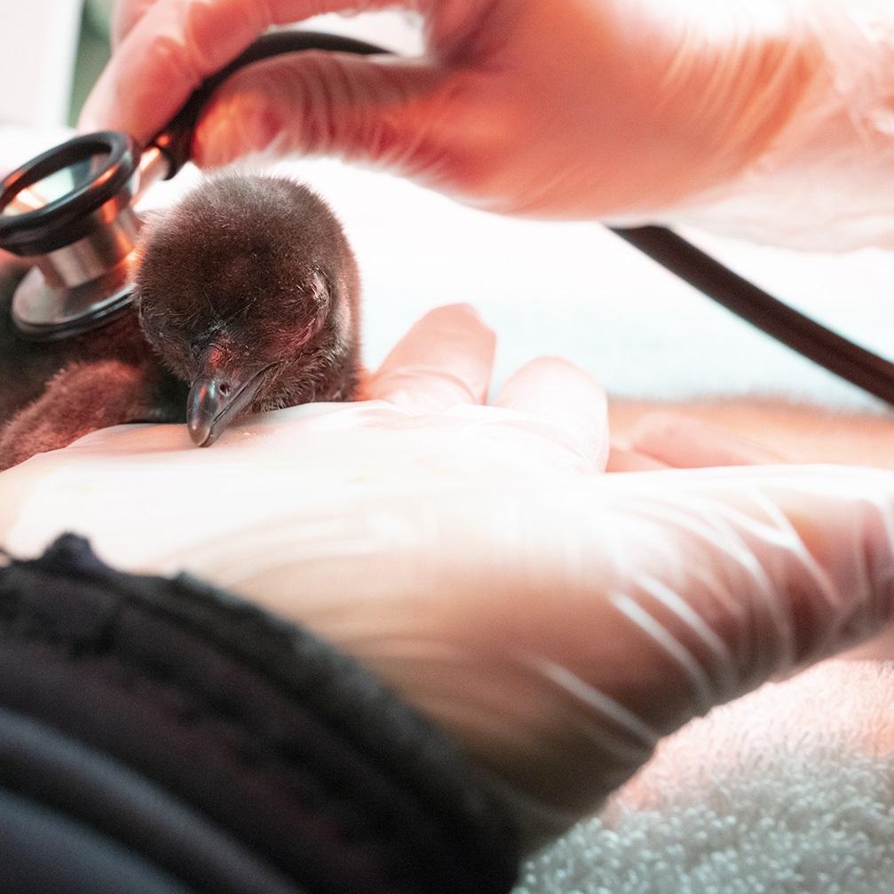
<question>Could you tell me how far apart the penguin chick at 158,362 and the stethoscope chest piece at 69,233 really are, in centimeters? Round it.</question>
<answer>4 cm.</answer>
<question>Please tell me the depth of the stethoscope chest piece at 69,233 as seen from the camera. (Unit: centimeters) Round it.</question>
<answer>28 cm.</answer>
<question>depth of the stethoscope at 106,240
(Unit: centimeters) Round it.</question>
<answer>29 cm.</answer>
